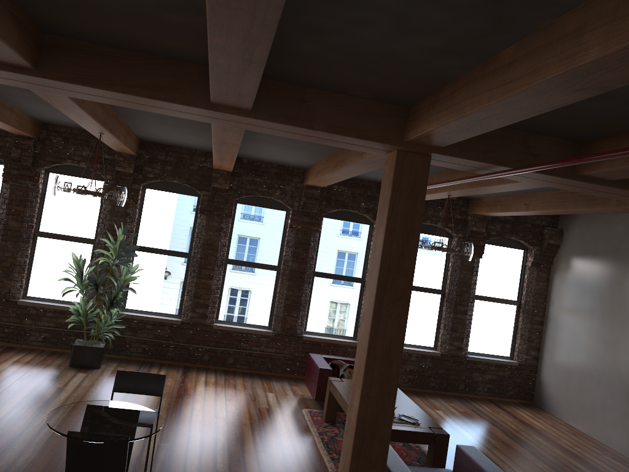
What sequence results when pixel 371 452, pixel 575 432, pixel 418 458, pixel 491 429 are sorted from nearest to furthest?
pixel 371 452, pixel 418 458, pixel 491 429, pixel 575 432

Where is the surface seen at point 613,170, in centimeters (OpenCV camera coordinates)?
(220, -30, 401)

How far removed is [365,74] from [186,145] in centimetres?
535

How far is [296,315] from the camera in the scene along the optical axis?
8.93 meters

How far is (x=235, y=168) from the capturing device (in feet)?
28.7

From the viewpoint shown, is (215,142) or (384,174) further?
(215,142)

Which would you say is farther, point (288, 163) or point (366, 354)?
point (288, 163)

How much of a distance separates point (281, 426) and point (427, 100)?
450 cm

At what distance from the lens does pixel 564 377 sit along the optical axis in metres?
8.95

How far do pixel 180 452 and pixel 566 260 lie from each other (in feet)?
23.3

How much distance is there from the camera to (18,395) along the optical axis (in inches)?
245

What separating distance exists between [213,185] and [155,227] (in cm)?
120

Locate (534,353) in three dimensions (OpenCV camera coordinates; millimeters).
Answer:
(3899, 2524, 9661)

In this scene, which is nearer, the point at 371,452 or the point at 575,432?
the point at 371,452

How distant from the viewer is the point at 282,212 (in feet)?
29.9

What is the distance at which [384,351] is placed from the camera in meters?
4.22

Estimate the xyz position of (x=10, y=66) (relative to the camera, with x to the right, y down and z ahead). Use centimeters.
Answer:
(-205, -97, 367)

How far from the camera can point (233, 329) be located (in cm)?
873

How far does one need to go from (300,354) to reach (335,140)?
547 cm

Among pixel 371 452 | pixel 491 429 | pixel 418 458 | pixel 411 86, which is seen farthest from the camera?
pixel 491 429

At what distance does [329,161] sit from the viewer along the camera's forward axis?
6989mm

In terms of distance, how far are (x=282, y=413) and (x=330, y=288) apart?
2651 mm

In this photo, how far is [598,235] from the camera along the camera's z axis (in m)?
8.69
